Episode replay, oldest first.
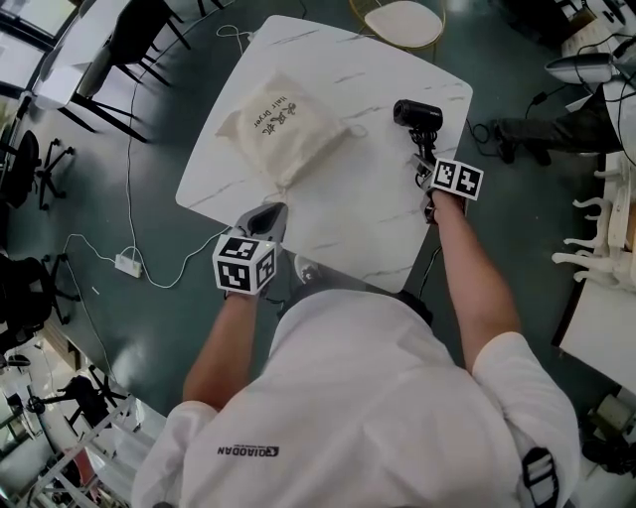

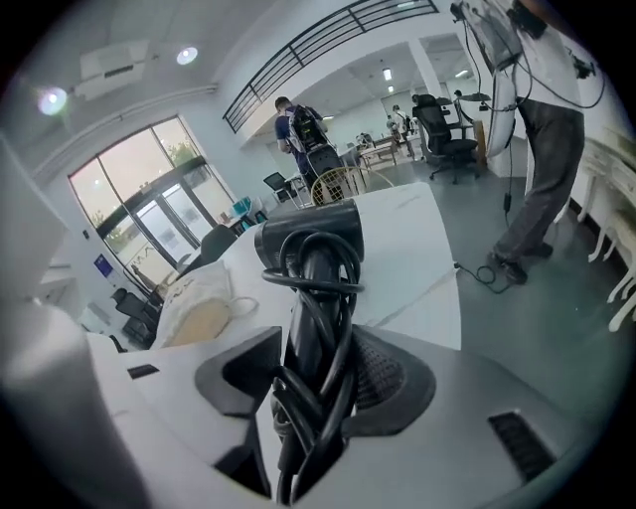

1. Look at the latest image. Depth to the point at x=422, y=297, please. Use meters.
0.13
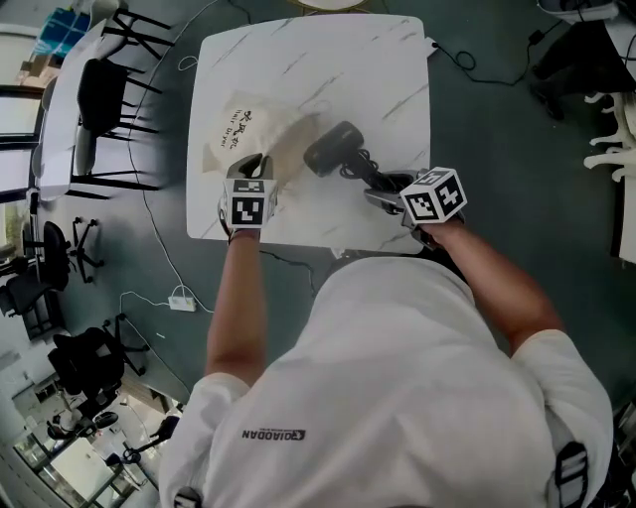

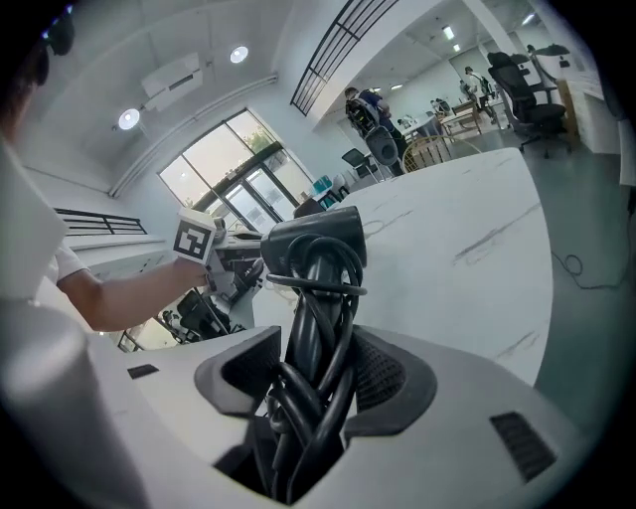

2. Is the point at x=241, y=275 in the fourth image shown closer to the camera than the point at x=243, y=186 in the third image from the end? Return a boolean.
True
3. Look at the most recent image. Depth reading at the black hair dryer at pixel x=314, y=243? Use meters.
0.12
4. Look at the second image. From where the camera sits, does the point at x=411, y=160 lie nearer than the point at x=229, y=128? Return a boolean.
True
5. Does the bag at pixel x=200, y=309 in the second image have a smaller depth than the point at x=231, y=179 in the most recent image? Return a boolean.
True
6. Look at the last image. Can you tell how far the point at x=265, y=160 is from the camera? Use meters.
4.24
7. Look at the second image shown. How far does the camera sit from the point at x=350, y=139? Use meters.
4.08
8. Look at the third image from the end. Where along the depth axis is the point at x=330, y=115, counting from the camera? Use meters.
3.79
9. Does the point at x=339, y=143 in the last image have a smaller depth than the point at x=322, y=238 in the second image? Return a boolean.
False
